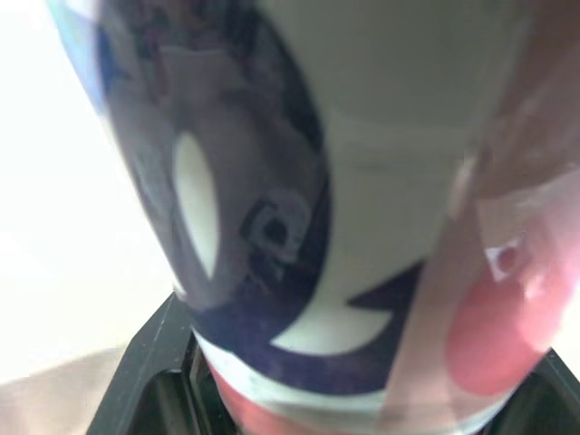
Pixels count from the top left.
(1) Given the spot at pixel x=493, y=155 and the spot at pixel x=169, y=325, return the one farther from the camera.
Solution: The spot at pixel x=169, y=325 is farther.
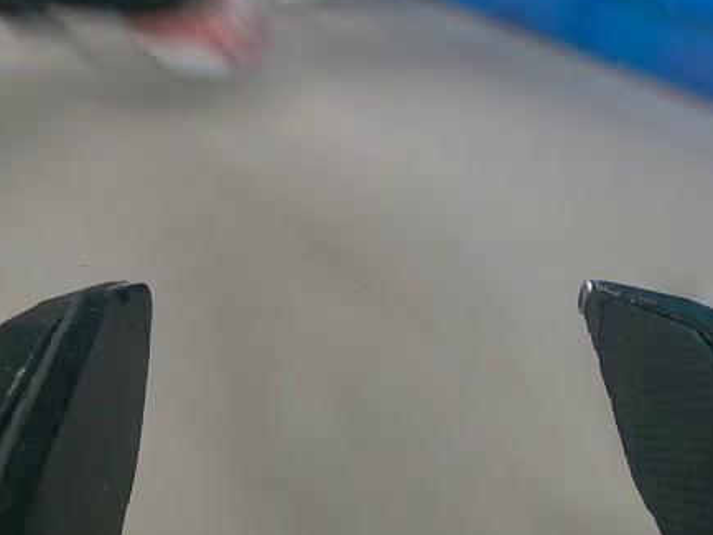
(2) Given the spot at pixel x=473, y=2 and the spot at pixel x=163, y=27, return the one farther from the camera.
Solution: The spot at pixel x=473, y=2 is farther.
